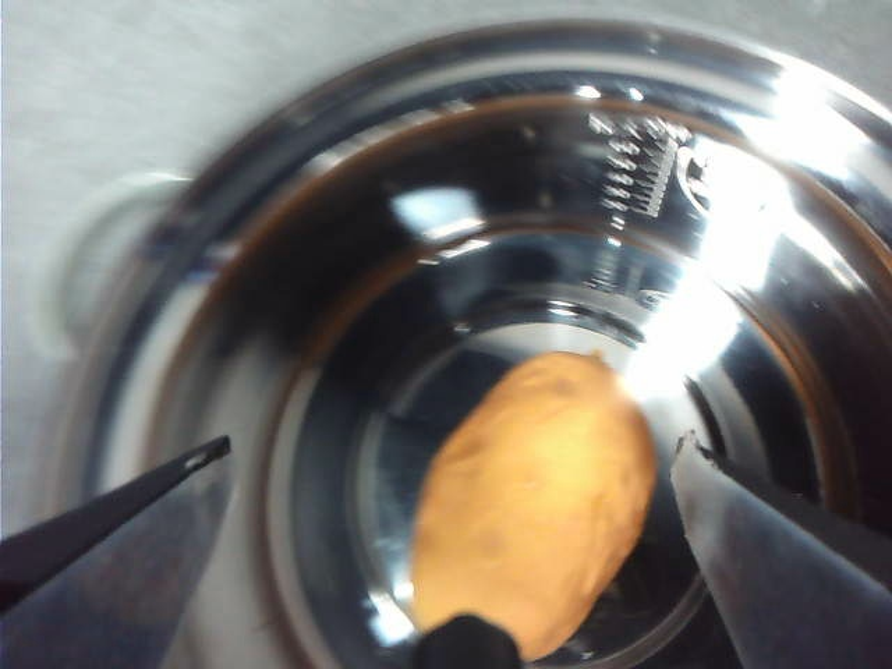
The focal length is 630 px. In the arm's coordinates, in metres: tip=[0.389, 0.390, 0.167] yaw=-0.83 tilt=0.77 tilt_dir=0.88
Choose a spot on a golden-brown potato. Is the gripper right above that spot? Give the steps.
Golden-brown potato: pixel (537, 494)
Where the gripper would land: (472, 480)
Error right in the picture ≈ 0.017 m
Error up in the picture ≈ -0.003 m
Picture right, in the arm's axes = (cos(yaw), sin(yaw)) = (cos(-0.83), sin(-0.83)) = (0.675, -0.738)
Picture up, in the arm's axes = (-sin(yaw), cos(yaw)) = (0.738, 0.675)
Move = error right × picture right + error up × picture up = 0.017 × (0.675, -0.738) + (-0.003) × (0.738, 0.675) = (0.009, -0.015) m
New position = tip + move = (0.389, 0.390) + (0.009, -0.015) = (0.398, 0.375) m
Length of the move = √(0.009² + (-0.015)²) = 0.017 m
Lined up (within 0.02 m)? 0.017 < 0.02, so yes
